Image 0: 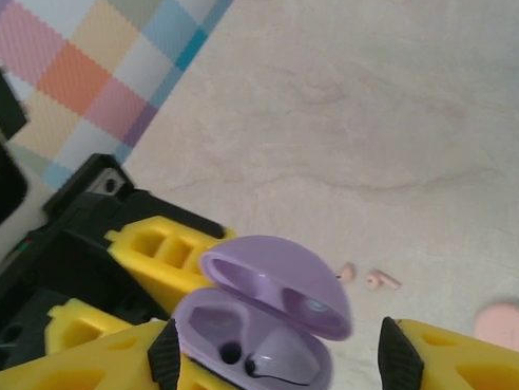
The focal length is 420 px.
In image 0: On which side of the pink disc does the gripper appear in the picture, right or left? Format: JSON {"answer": "left"}
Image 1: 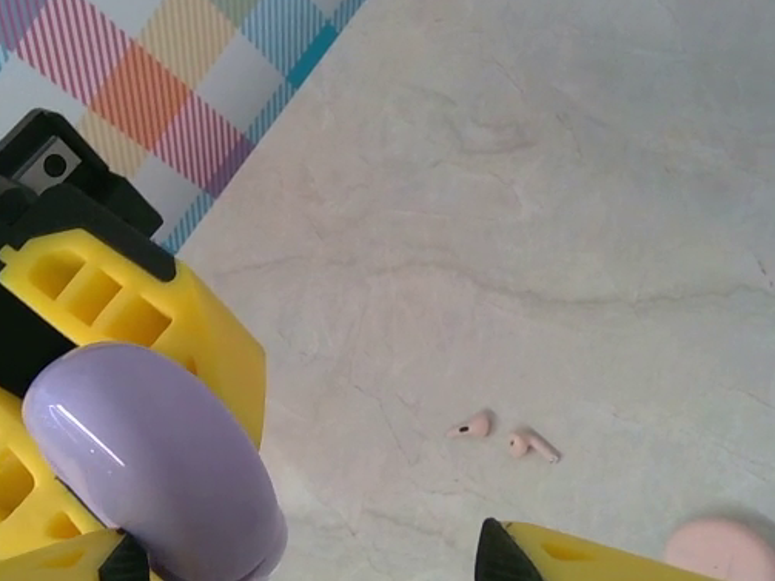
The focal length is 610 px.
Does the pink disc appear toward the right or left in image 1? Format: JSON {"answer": "right"}
